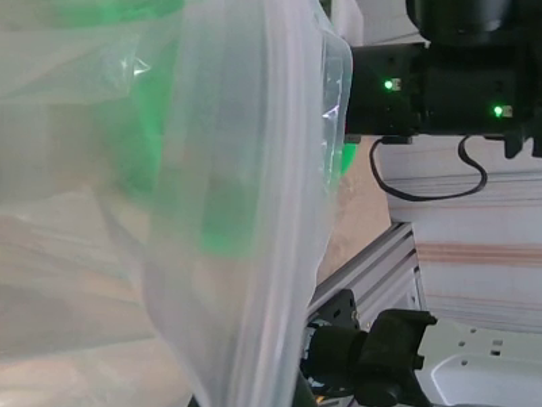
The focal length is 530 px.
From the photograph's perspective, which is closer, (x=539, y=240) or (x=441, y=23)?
(x=441, y=23)

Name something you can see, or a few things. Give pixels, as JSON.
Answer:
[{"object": "zip-top bag", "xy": [234, 157]}]

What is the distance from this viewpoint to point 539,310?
767 millimetres

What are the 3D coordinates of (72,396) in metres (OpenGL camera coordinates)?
(-0.143, -0.139, -0.380)

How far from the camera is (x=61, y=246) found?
0.36 metres

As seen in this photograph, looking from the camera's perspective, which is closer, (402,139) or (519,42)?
(519,42)

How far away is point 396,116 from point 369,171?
43.6 cm

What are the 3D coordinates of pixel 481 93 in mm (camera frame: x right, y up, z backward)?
(112, 59, -283)

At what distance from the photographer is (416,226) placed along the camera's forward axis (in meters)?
0.83

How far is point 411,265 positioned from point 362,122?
1.818 ft

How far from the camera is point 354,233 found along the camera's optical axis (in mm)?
704

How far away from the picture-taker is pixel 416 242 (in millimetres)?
843

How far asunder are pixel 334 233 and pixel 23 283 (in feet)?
1.31

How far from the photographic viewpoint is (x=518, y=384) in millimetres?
456

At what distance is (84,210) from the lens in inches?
14.00

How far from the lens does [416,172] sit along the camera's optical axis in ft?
2.65

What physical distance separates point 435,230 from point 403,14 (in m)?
0.33

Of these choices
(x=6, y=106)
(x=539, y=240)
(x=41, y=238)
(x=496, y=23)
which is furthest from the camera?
(x=539, y=240)
